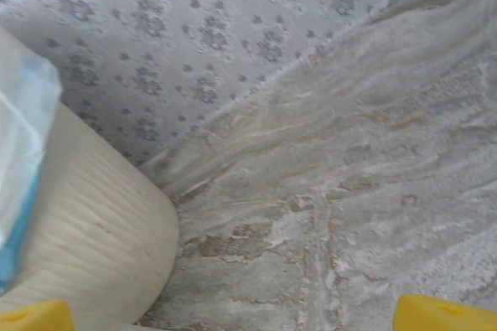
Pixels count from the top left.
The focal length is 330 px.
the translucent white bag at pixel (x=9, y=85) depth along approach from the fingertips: 15.8 cm.
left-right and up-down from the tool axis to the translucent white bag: Left 14.8 cm, then up 4.3 cm.
